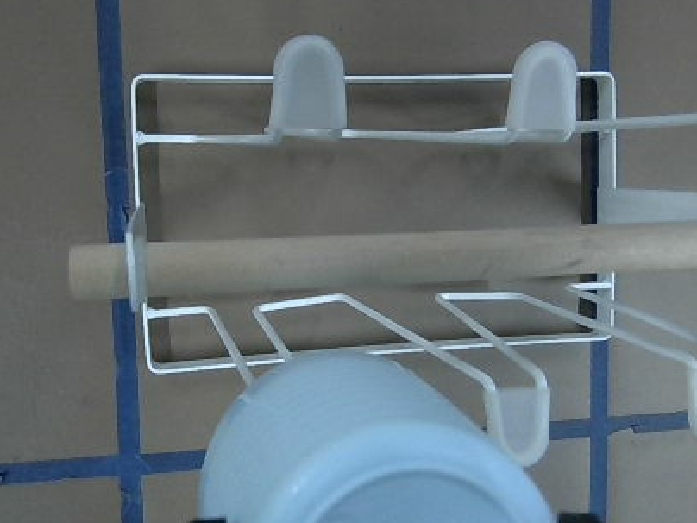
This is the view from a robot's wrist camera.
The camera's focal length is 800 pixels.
how far is it the surface at <473, 113> to the surface at <616, 180>
Roughly is fine. 8 cm
Of the surface at <237, 263> and the surface at <523, 132>, which sits deeper in the scene? the surface at <523, 132>
What's the distance from my viewpoint to the surface at <357, 114>? Roughly is fine. 38 cm
Depth of the surface at <616, 180> from the viewer? Roughly is fine. 41 cm
What's the depth of the surface at <357, 4> in this frame? Roughly is fine. 37 cm
Estimate the real-world distance between the surface at <523, 132> and the surface at <237, 263>. Roughly is fine. 9 cm
Checking: how far is the surface at <357, 4> from the surface at <357, 114>? Roughly is fine. 5 cm
What's the depth of the surface at <473, 113> in this frame? Roughly is fine. 39 cm
